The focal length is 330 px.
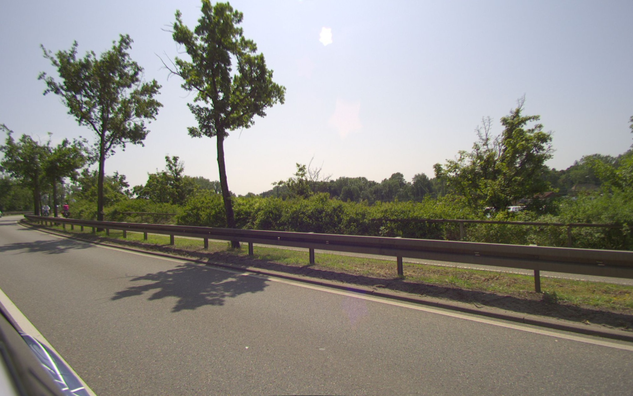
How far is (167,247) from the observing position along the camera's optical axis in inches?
402

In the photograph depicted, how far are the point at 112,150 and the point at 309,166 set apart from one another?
1097cm

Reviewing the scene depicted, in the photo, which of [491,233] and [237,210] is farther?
[237,210]

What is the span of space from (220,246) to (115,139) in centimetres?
1084

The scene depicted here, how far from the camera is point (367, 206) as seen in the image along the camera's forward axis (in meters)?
12.3

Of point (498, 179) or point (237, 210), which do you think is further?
point (237, 210)

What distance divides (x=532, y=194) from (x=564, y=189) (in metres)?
1.34

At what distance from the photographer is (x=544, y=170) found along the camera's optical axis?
10.1 m

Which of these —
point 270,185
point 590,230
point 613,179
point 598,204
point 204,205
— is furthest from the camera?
point 270,185

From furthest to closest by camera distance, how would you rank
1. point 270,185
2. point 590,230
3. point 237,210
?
point 270,185 → point 237,210 → point 590,230

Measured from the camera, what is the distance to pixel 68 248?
1218cm

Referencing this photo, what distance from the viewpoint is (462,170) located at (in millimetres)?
10758

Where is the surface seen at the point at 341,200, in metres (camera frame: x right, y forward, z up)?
(1.17, 12.95, -0.14)

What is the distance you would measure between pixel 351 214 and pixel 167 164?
1901 cm

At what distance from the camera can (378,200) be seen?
1188 cm

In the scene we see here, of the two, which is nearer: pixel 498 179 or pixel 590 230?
pixel 590 230

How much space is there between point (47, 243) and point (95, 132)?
6055 millimetres

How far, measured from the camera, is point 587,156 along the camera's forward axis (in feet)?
32.1

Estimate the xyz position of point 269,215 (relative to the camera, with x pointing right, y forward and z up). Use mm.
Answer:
(-1697, 13322, -752)

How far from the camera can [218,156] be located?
31.3ft

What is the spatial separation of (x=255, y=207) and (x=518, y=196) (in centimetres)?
979

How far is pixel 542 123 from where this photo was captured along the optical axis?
10.3 meters

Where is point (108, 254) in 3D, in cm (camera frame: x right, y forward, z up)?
(-618, 1003, -172)
